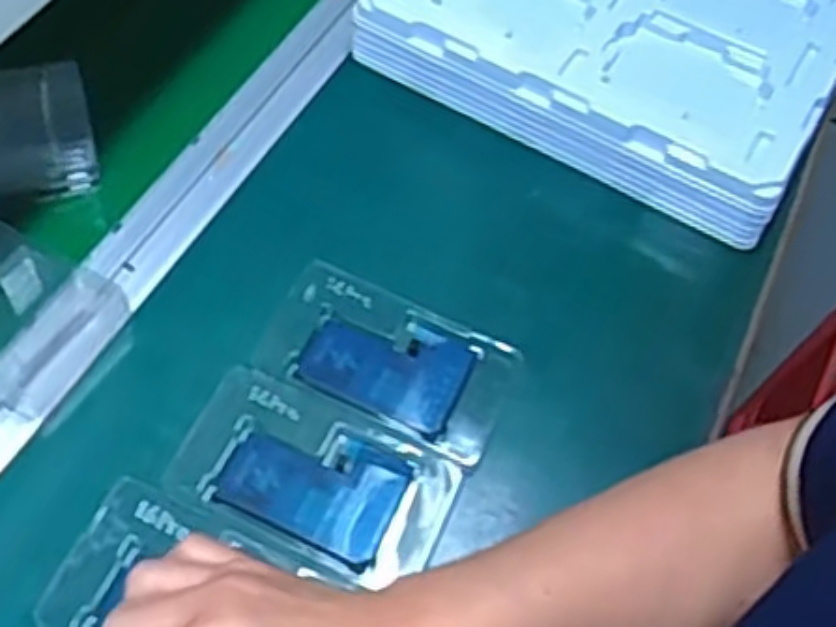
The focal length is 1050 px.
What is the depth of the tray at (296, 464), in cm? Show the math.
Edges: (194, 422), (435, 548)
Real size: about 13.1 cm
Size in pixels = sqrt((435 - 194)^2 + (548 - 422)^2) = 272 px
Depth = focal length * real size / size in pixels = 1050 * 13.1 / 272 = 50.6 cm
